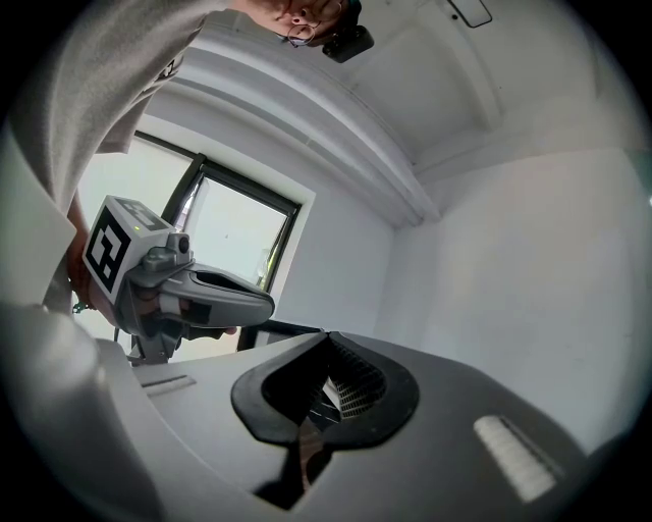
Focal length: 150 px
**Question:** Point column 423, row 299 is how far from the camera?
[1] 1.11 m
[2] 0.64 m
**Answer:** 1

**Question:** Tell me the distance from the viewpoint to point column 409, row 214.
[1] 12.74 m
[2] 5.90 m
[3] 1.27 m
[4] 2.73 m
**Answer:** 3

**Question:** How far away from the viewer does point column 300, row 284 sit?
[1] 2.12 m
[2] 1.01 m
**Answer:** 2

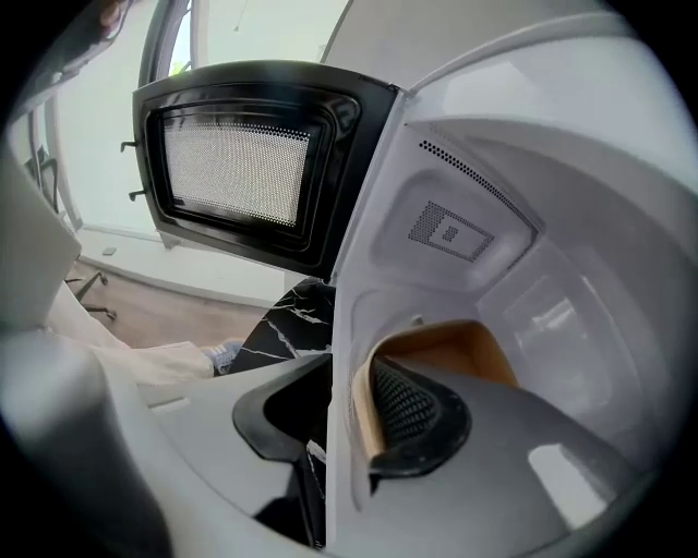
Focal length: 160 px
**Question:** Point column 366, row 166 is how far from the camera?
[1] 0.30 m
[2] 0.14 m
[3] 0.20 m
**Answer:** 2

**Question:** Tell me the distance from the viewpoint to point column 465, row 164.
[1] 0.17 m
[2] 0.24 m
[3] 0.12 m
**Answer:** 3

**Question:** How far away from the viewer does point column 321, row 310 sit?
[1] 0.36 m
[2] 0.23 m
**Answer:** 2

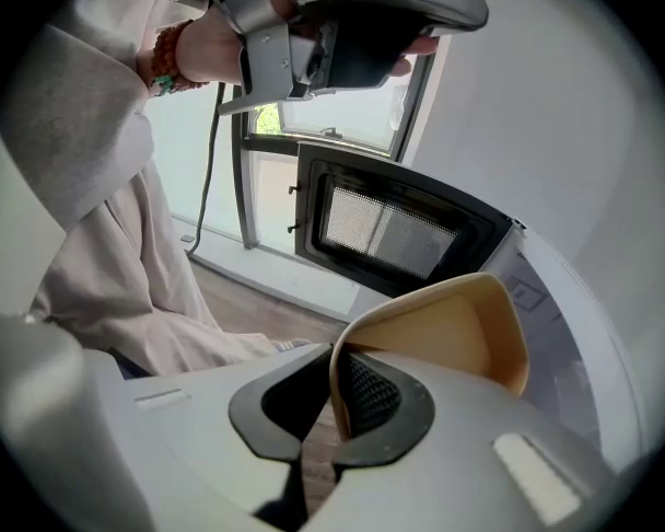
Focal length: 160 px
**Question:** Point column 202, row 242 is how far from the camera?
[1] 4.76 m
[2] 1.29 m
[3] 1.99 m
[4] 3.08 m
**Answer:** 2

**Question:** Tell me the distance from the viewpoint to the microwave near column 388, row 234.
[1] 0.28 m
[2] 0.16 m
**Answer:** 1

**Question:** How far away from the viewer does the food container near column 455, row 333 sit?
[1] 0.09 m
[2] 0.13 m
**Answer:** 2

